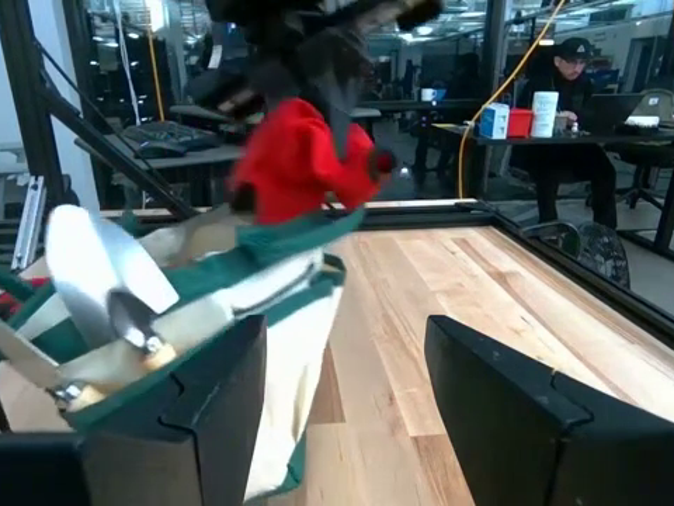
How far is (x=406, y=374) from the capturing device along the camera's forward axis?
1.322 feet

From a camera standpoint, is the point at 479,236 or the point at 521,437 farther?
the point at 479,236

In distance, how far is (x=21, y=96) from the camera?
63.1 cm

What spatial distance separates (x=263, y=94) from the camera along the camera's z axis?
0.32m

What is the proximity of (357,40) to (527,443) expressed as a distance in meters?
0.27

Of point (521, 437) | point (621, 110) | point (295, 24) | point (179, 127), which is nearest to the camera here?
point (521, 437)

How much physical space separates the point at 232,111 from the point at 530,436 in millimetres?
323

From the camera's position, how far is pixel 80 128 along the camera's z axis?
2.242 feet

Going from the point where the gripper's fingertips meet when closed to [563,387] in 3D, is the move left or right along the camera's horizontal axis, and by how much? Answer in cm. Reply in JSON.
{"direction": "right", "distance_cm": 3.0}

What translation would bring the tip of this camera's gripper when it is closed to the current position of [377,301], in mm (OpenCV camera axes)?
(42, 37, 426)

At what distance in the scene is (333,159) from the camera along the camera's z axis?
260 mm

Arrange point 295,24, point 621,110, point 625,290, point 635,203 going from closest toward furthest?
point 295,24
point 625,290
point 621,110
point 635,203

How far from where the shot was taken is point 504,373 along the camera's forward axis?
76 millimetres

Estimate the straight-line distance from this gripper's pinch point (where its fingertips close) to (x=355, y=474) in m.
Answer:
0.23

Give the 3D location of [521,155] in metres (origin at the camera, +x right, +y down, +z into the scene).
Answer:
(1.099, -0.583, 2.800)

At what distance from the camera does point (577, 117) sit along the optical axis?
2610mm

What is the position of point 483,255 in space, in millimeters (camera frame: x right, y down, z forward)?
(212, 3, 676)

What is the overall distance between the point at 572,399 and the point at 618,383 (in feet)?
1.31

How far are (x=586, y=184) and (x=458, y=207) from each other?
2.71 metres

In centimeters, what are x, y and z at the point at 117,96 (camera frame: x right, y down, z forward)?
(-169.3, -120.6, 342.6)

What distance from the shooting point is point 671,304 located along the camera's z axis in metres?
2.44

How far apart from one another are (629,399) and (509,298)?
181 mm

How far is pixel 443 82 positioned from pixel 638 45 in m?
1.36

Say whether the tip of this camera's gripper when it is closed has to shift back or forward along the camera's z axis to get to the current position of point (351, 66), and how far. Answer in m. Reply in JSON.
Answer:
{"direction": "forward", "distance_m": 0.183}

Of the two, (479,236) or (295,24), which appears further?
(479,236)

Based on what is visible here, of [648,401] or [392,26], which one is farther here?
[648,401]

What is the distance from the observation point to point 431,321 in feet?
0.34
